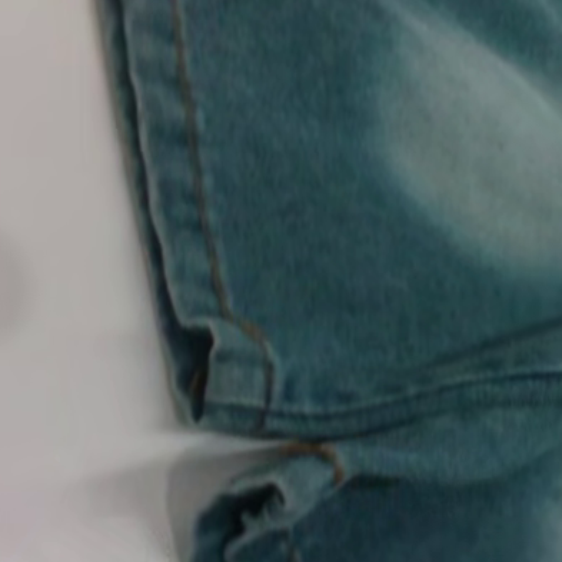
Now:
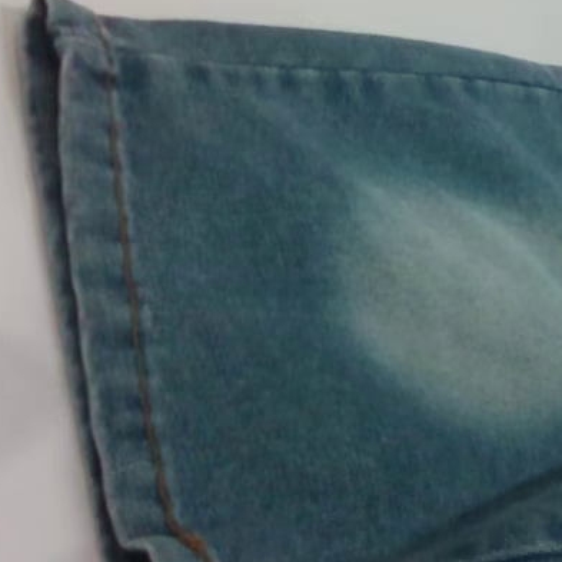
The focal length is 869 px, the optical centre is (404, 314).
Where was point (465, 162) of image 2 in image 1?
[500, 19]
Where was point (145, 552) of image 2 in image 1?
[206, 329]
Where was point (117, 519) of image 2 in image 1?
[177, 301]
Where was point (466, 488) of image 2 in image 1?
[489, 321]
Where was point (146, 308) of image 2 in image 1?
[199, 110]
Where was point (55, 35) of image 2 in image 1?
out of view
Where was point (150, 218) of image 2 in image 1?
[203, 25]
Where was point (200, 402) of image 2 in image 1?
[249, 206]
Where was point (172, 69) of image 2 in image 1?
out of view
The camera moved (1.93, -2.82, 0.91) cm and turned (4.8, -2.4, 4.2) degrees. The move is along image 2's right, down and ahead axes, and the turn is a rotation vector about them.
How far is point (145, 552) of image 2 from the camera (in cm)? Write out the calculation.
Same point in image 1: (206, 329)
Lens distortion: small
Corrected for the turn = (206, 329) rotated by (-4.8, 2.4, -4.2) degrees = (247, 415)
Parallax in y = 415 − 552 = -137 px
Pixels from centre = 415 − 314 = 101 px
Depth = (focal length × move down − pixels from centre × move ahead) / parallax = (869 × (-2.82) − 101 × 0.91) / (-137) = (-2450.58 − 91.91) / (-137) = -2542.49 / (-137) = 18.6 cm
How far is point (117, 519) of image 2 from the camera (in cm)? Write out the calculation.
Same point in image 1: (177, 301)
Lens distortion: small
Corrected for the turn = (177, 301) rotated by (-4.8, 2.4, -4.2) degrees = (217, 389)
Parallax in y = 389 − 519 = -130 px
Pixels from centre = 389 − 314 = 75 px
Depth = (focal length × move down − pixels from centre × move ahead) / parallax = (869 × (-2.82) − 75 × 0.91) / (-130) = (-2450.58 − 68.25) / (-130) = -2518.83 / (-130) = 19.4 cm
